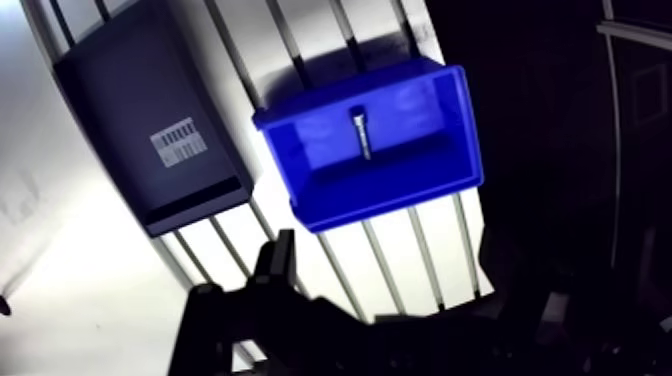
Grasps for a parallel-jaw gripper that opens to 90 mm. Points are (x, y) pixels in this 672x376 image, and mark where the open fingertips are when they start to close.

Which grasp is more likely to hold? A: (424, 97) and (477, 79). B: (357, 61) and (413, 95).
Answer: A

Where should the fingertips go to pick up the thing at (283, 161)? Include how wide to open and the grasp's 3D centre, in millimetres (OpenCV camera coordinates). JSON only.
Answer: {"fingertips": [[359, 70], [370, 99]], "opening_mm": 25, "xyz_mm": [34, -84, 293]}

